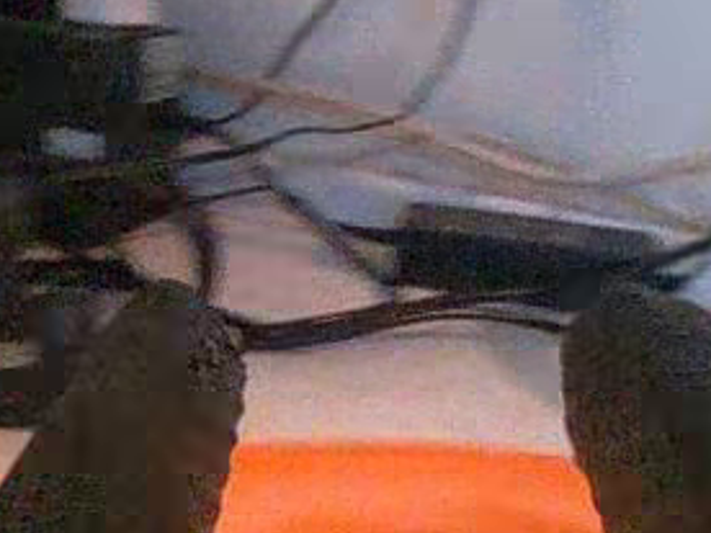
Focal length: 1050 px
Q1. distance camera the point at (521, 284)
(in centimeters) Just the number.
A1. 53.8

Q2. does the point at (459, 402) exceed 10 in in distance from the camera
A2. yep

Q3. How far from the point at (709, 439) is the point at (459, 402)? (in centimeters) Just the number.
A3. 36.7

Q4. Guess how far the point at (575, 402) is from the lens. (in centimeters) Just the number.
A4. 10.5

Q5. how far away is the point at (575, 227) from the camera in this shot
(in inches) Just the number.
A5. 22.0

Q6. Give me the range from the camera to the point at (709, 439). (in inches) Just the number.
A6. 3.0

